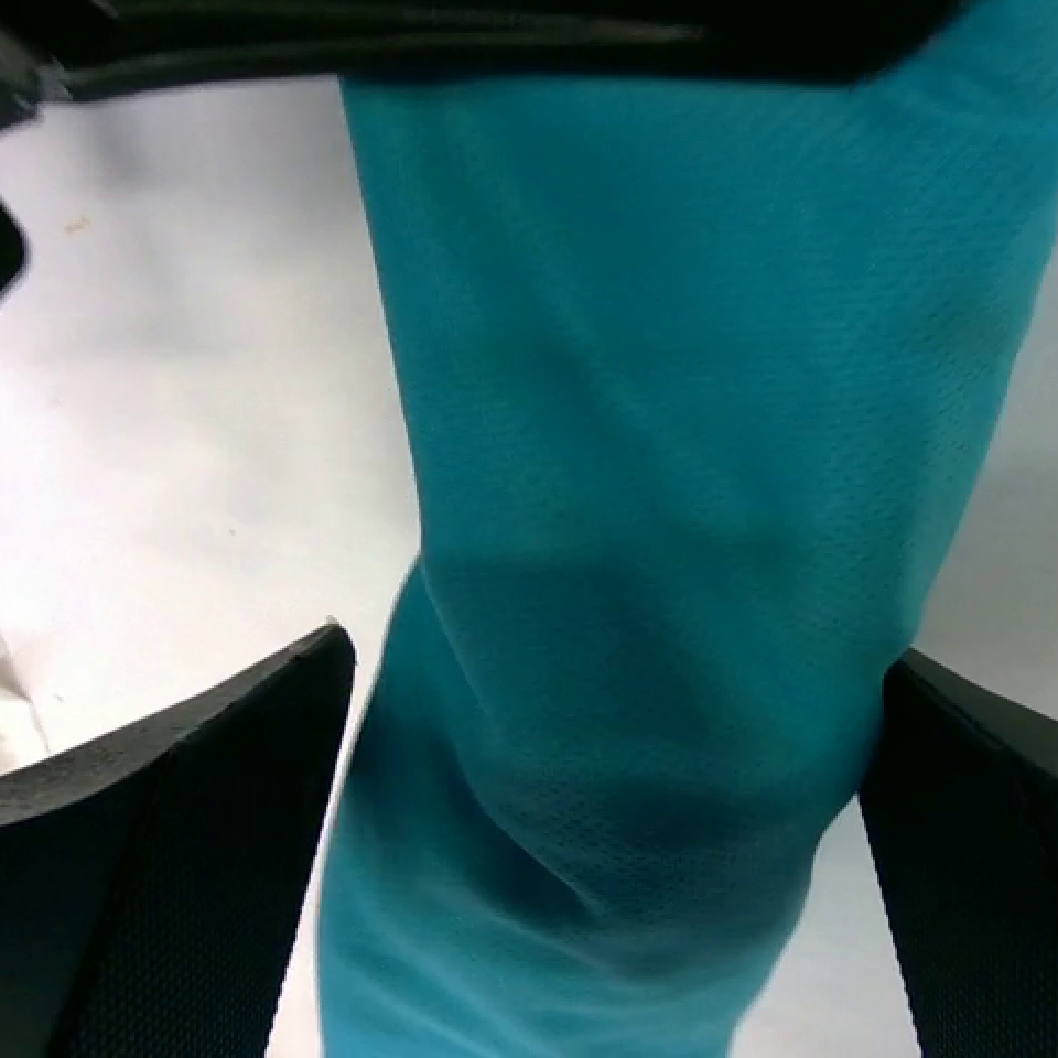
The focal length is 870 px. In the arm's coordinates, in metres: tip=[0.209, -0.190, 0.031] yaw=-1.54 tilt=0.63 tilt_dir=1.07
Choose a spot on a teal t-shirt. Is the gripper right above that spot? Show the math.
Teal t-shirt: pixel (697, 397)
Going straight down, the gripper lands at: (586, 640)
Offset right in the image ≈ 0.028 m
Offset up in the image ≈ 0.060 m
Image right, in the arm's axes = (cos(yaw), sin(yaw)) = (cos(-1.54), sin(-1.54)) = (0.031, -1.000)
Image up, in the arm's axes = (-sin(yaw), cos(yaw)) = (1.000, 0.031)
Move = offset right × image right + offset up × image up = 0.028 × (0.031, -1.000) + 0.060 × (1.000, 0.031) = (0.061, -0.026) m
New position = tip + move = (0.209, -0.190) + (0.061, -0.026) = (0.270, -0.216) m
Length of the move = √(0.061² + (-0.026)²) = 0.066 m
Lined up (within 0.02 m)? 0.066 ≥ 0.02, so no
